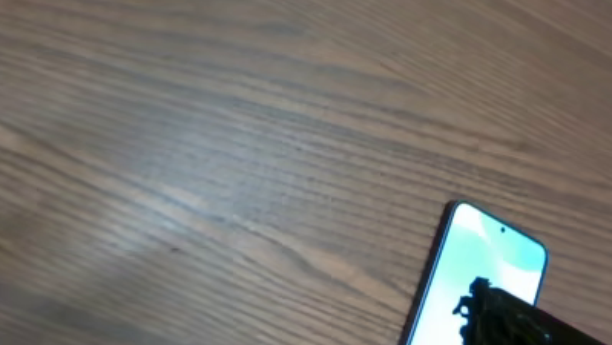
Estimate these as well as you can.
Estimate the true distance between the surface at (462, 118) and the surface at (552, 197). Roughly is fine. 9 centimeters
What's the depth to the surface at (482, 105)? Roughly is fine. 35 centimeters
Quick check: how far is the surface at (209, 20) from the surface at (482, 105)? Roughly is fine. 19 centimeters
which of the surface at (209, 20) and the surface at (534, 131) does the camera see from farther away the surface at (534, 131)
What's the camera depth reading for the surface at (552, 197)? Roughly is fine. 37 centimeters
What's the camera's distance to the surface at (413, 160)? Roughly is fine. 32 centimeters
